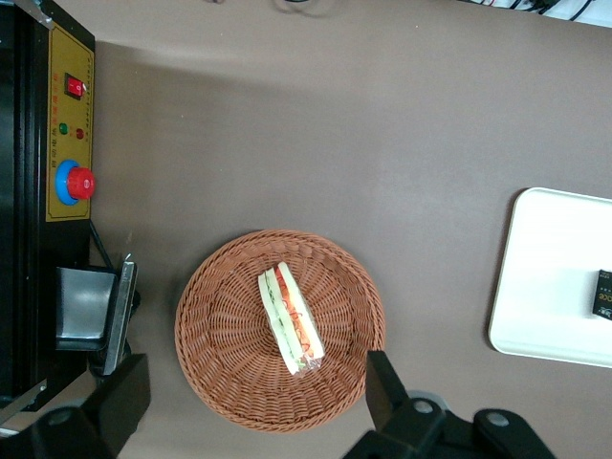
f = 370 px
**Question:** From the camera, how far is the sandwich at [292, 320]?
**Answer:** approx. 46.6 cm

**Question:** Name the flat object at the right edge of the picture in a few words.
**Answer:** A white rectangular tray

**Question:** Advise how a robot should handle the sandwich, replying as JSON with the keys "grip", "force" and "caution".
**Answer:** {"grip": "close the jaws across its narrow width, near the middle", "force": "light", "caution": "it is soft, so avoid squeezing out the filling"}

**Question:** Estimate the distance that separates the basket at [221, 326] and the sandwich at [292, 320].
**Answer:** approx. 14.5 cm

**Question:** Estimate the camera's range to the basket at [221, 326].
**Answer:** approx. 55.6 cm

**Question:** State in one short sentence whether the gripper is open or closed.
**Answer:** The gripper is open.

